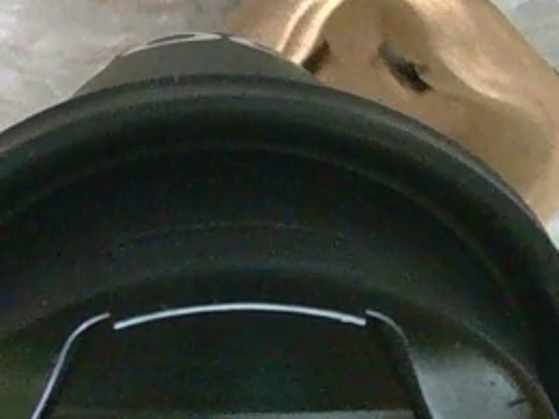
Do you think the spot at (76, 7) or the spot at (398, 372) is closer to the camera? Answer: the spot at (398, 372)
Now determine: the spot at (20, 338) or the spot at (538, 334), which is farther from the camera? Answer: the spot at (538, 334)
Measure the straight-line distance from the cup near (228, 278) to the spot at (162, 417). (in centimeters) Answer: 1.4 centimetres
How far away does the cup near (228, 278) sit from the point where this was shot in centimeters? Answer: 7.0 centimetres
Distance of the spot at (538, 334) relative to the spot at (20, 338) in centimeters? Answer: 5.5 centimetres
